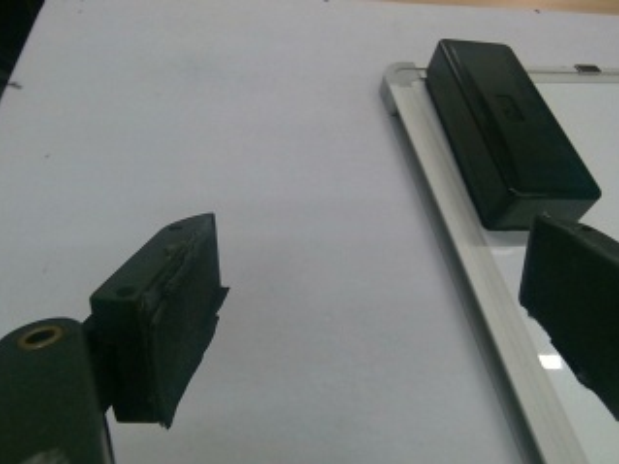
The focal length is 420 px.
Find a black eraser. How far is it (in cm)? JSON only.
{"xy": [526, 175], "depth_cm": 19.5}
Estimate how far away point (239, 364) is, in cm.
16.2
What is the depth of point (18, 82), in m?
0.239
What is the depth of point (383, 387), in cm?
16.4
